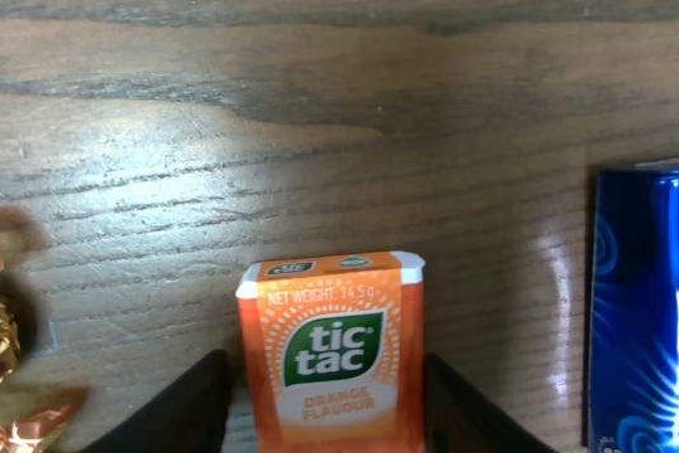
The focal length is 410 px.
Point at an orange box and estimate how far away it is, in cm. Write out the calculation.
Pixel: (331, 307)
Endpoints: (245, 352), (421, 352)
Size in the image = 421 - 245 = 176 px
Physical size ≈ 3.5 cm
Depth = focal length · physical size / size in the image = 410 · 3.5 / 176 = 8.2 cm
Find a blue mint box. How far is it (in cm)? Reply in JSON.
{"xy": [658, 354], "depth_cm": 8.3}
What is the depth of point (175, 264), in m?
0.093
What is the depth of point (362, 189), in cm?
9.4
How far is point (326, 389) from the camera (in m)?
0.082
